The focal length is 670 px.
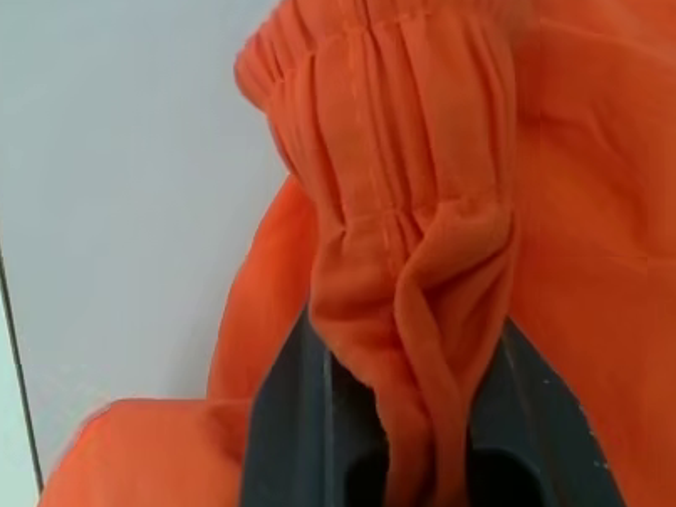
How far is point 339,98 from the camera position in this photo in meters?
0.073

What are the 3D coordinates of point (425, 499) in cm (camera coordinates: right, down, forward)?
(0.8, 2.4, 6.5)

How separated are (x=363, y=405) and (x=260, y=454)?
1.1cm

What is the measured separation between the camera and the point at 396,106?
0.236 feet

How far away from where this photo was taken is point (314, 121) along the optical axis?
7.5cm

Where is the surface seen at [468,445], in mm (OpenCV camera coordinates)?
(12, 18, 64)

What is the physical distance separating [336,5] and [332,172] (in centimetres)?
1.9

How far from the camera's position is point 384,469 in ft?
0.205

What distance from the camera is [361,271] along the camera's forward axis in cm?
6.8

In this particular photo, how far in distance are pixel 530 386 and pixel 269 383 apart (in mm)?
26

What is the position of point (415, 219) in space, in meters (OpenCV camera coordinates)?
(0.008, -0.004, 0.070)

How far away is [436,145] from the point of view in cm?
7.1

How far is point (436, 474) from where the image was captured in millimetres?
65

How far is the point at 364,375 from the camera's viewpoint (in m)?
0.064

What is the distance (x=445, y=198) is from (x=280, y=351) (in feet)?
0.077

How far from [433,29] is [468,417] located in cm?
4.2

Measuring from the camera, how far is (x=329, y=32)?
0.246ft
